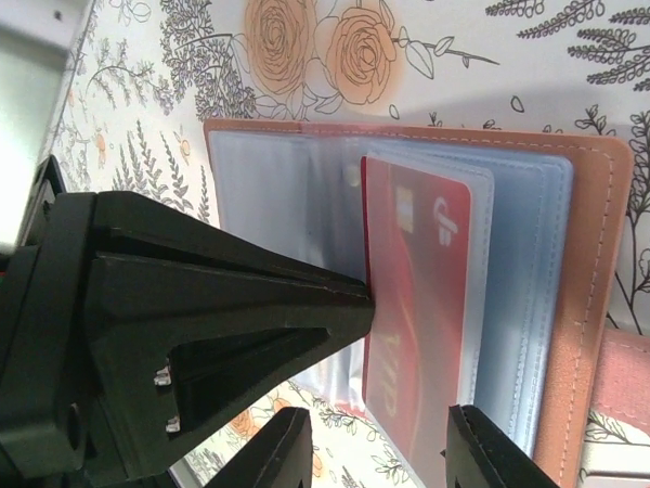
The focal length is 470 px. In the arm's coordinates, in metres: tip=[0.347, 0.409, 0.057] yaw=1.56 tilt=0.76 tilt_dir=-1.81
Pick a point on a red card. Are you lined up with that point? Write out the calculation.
Red card: pixel (416, 203)
Spot straight below the gripper: (456, 382)
Gap right in the image ≈ -0.016 m
Gap up in the image ≈ 0.041 m
Image right, in the arm's axes = (cos(yaw), sin(yaw)) = (cos(1.56), sin(1.56)) = (0.011, 1.000)
Image up, in the arm's axes = (-sin(yaw), cos(yaw)) = (-1.000, 0.011)
Move = gap right * image right + gap up * image up = -0.016 * (0.011, 1.000) + 0.041 * (-1.000, 0.011) = (-0.041, -0.016) m
Goal = tip + move = (0.347, 0.409) + (-0.041, -0.016) = (0.306, 0.393) m
Distance to move = sqrt((-0.041)^2 + (-0.016)^2) = 0.044 m
Lined up (within 0.02 m)? 0.044 >= 0.02, so no
